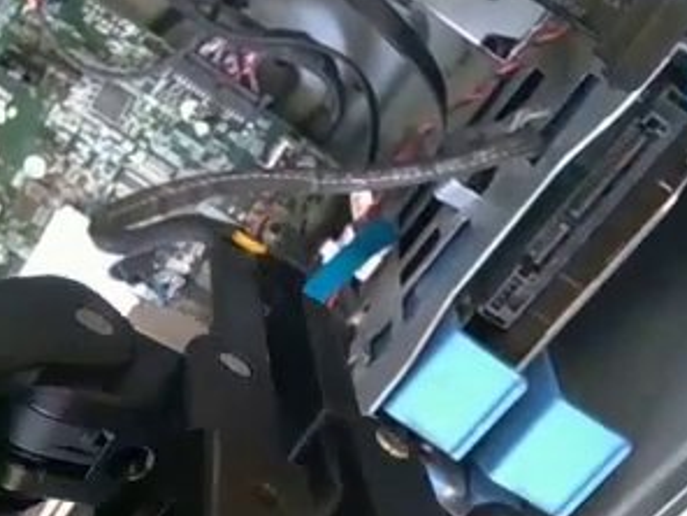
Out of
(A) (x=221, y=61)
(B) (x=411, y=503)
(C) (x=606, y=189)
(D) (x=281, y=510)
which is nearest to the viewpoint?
(D) (x=281, y=510)

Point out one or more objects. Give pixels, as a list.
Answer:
- black cable (409,175)

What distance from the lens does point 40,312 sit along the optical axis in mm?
103

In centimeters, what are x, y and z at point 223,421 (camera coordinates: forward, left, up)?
(10.1, 1.3, -1.8)

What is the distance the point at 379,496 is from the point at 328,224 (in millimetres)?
227

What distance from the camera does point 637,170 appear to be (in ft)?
0.660

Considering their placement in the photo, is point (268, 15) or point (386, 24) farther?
point (268, 15)

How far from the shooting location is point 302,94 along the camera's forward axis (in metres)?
0.336

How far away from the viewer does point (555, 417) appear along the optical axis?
0.217 metres

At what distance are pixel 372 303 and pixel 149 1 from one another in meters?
0.141

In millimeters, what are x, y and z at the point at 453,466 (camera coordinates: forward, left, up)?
(231, -27, -52)

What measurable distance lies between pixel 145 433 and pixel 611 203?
0.423 ft

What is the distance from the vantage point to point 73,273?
0.351 metres

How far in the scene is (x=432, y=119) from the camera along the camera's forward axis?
336 millimetres

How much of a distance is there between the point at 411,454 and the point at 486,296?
9.4cm

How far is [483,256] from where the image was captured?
0.216m

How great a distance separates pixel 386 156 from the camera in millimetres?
341

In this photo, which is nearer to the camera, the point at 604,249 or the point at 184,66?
the point at 604,249
